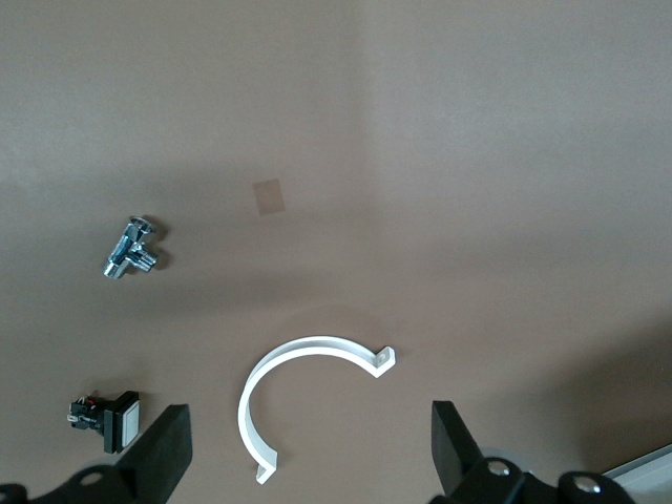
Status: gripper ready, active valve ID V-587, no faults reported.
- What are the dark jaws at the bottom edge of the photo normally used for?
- Gripping and picking up objects
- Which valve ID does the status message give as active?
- V-587
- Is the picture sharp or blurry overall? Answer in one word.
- Sharp
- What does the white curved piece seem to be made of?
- White plastic
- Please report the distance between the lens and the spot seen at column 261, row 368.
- 38.9 centimeters
